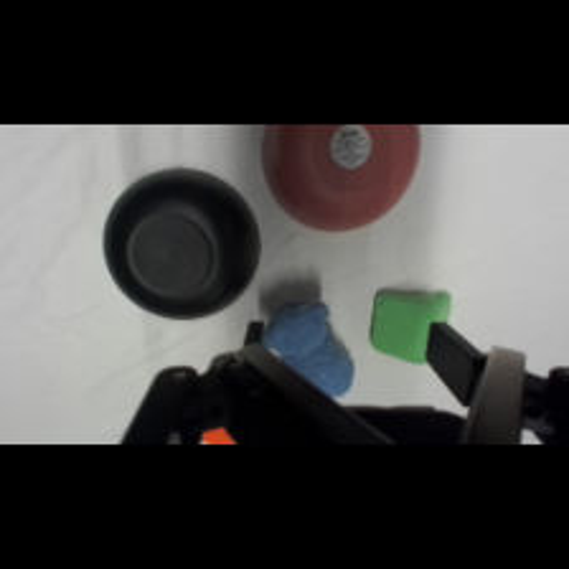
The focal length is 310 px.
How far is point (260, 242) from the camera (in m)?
0.366
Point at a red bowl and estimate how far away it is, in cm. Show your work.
Location: (341, 171)
Endpoints: (267, 177), (410, 177)
Span in pixels = 410 - 267 = 143 px
Physical span: about 15.9 cm
Depth = focal length * physical span / span in pixels = 310 * 15.9 / 143 = 34.5 cm
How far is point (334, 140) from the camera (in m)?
0.326
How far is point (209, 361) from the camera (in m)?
0.402
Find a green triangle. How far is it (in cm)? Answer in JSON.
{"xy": [407, 323], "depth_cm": 36.6}
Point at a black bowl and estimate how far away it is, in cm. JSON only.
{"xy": [181, 242], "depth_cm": 30.3}
